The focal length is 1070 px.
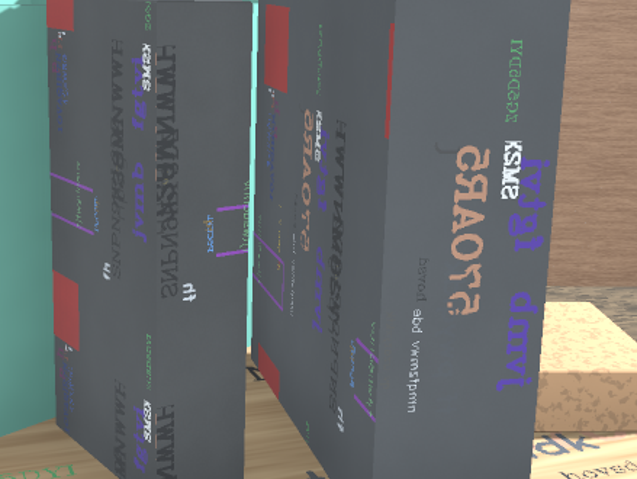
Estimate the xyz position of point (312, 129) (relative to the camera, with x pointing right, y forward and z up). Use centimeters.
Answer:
(-0.2, 40.8, 4.2)

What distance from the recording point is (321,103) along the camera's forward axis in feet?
1.298

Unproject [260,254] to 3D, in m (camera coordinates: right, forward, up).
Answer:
(-0.027, 0.498, -0.007)

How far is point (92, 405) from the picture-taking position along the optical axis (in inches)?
16.12

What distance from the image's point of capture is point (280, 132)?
0.454 meters

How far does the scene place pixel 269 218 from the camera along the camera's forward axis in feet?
1.571

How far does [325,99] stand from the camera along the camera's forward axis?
1.280 ft

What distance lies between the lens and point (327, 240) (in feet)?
1.297

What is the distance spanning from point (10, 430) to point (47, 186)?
10.0cm

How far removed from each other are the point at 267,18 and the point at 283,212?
3.42 inches

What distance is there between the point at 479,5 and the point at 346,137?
68 millimetres

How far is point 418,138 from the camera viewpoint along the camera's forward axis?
1.089 feet

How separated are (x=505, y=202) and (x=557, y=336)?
16.2 centimetres

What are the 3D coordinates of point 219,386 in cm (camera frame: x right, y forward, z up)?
(-3.5, 38.0, -5.2)

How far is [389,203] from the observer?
33.4 cm

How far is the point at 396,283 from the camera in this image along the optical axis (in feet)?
1.121
